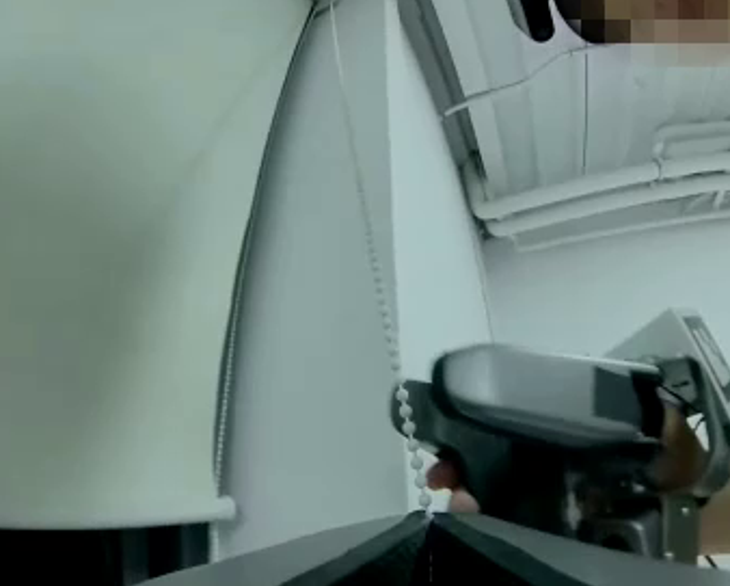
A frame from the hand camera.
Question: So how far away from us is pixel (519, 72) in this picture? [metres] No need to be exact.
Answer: Depth: 1.3 meters.

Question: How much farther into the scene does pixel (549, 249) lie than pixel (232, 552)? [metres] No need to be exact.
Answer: Pixel (549, 249) sits 1.6 meters further back.

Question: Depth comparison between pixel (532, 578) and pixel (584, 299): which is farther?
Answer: Pixel (584, 299) is the more distant one.

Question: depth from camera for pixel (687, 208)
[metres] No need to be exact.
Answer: 1.5 meters or so.

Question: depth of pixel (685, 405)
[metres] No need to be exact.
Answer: I'd say 0.1 meters.

